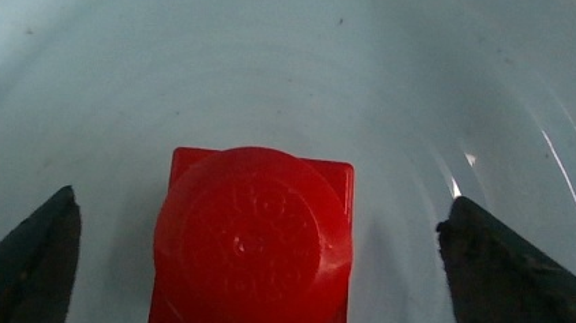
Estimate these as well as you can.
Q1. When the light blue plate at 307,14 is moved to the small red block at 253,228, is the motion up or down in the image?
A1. down

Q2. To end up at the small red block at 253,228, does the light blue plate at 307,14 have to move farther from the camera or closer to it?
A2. closer

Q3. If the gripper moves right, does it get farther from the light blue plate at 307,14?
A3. no

